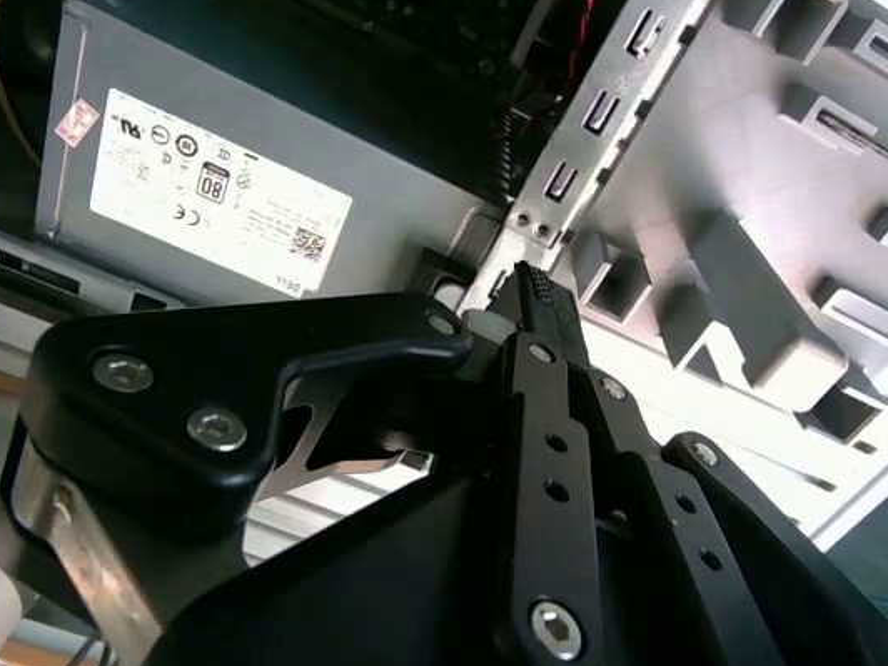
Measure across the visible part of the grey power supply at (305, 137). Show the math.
Actual size ≈ 16.4 cm
Endpoints: (46, 154), (489, 125)
Size in the image = √((489 − 46)² + (154 − 125)²) = 444 px
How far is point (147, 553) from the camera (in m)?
0.072
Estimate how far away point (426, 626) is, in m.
0.069
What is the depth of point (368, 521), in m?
0.080
